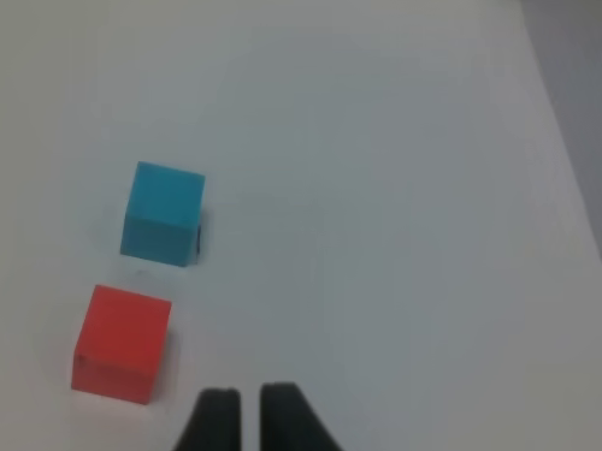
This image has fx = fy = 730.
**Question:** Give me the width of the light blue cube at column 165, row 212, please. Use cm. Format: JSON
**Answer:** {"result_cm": 4}

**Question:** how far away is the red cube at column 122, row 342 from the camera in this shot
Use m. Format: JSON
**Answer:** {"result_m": 0.36}

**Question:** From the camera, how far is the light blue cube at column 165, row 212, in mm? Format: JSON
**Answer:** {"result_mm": 410}

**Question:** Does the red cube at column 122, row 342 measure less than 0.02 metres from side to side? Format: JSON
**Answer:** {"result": false}

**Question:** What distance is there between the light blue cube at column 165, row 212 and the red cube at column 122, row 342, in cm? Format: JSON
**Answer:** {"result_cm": 9}

